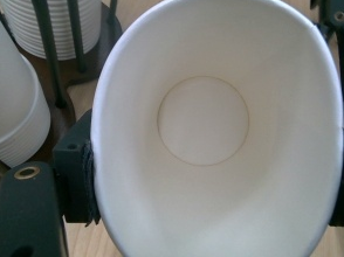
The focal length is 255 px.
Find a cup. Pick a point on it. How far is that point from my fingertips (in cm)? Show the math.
Where the fingertips would meet: pixel (195, 133), depth: about 11.4 cm
Cup: pixel (218, 122), depth: about 14.2 cm
Forward = object depth - fingertip depth = 14.2 - 11.4 = 2.8 cm
Right of the fingertips: about 1.5 cm
Down from the fingertips: about -0.5 cm
Distance = sqrt(forward^2 + right^2 + down^2) = sqrt(2.8^2 + 1.5^2 + (-0.5)^2) = 3.2 cm
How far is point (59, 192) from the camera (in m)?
0.066
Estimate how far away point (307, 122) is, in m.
0.083
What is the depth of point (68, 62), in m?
0.222
